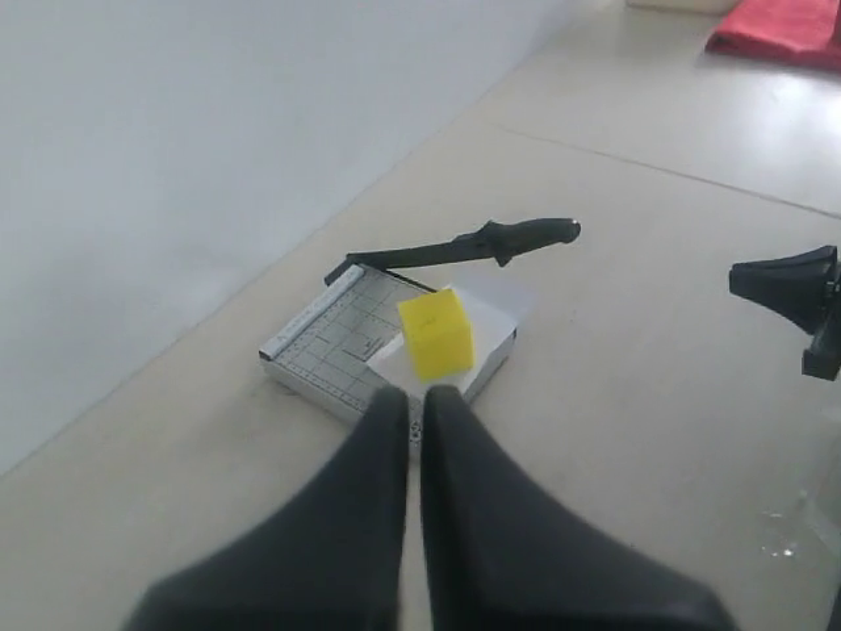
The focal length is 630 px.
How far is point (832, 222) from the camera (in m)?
0.812
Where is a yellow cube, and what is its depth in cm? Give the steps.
Location: (436, 325)
Edges: (426, 294), (449, 374)
Size in the image = √((449 - 426)² + (374 - 294)²) = 83 px
Actual size ≈ 8.6 cm
Distance = focal length · actual size / size in the image = 630 · 8.6 / 83 = 65.3 cm
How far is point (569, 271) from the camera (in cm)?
79.9
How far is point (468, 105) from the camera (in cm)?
111.7
